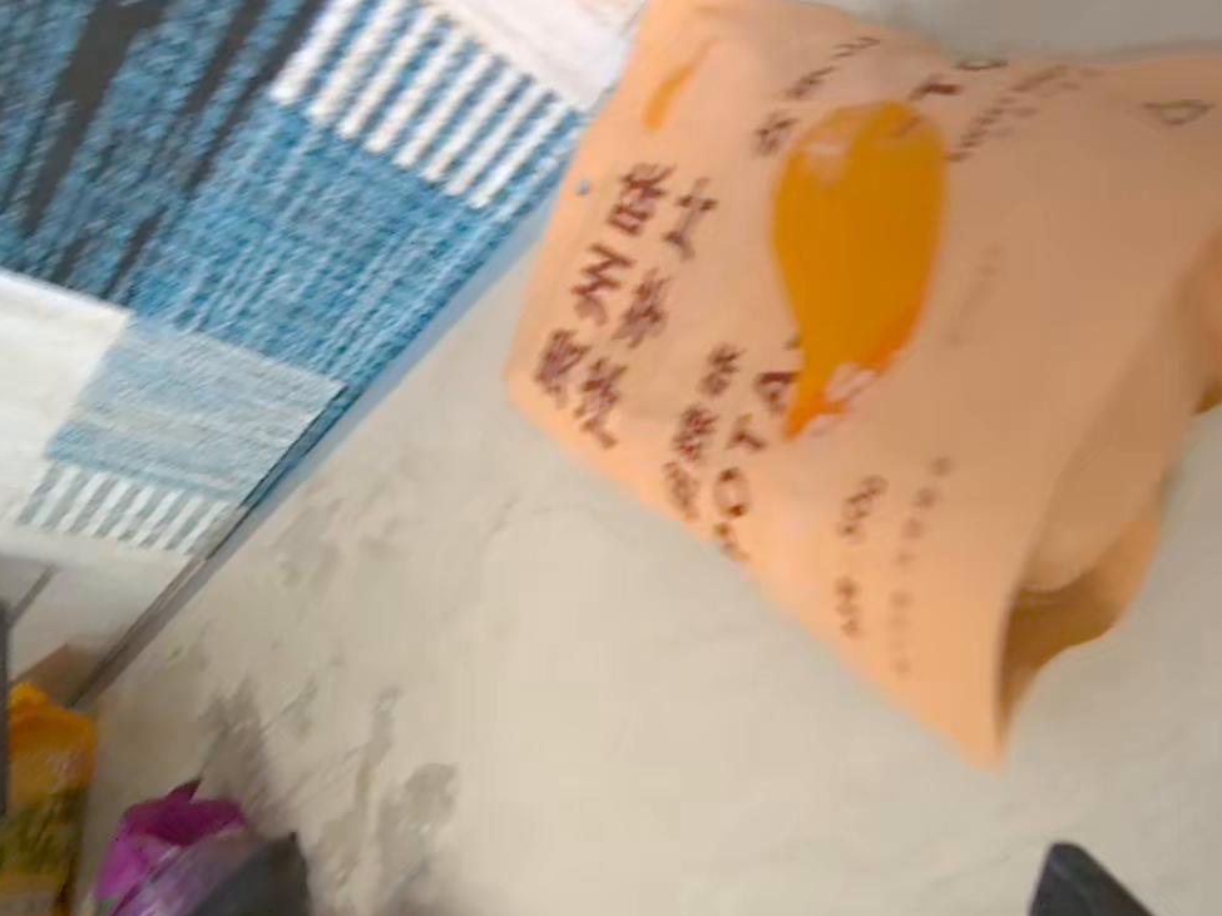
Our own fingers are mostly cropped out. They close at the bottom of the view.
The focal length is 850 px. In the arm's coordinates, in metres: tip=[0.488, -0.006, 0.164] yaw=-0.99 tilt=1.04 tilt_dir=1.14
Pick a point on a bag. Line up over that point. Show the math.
Bag: pixel (909, 282)
Going straight down, the gripper lands at: (1072, 823)
Error right in the picture: about 0.000 m
Error up in the picture: about 0.109 m
Picture right, in the arm's axes = (cos(yaw), sin(yaw)) = (cos(-0.99), sin(-0.99)) = (0.549, -0.836)
Picture up, in the arm's axes = (-sin(yaw), cos(yaw)) = (0.836, 0.549)
Move = error right * picture right + error up * picture up = 0.000 * (0.549, -0.836) + 0.109 * (0.836, 0.549) = (0.091, 0.060) m
Goal = tip + move = (0.488, -0.006) + (0.091, 0.060) = (0.579, 0.054) m
Length of the move = sqrt(0.091^2 + 0.060^2) = 0.109 m
Already lined up (within 0.02 m)? 0.109 >= 0.02, so no
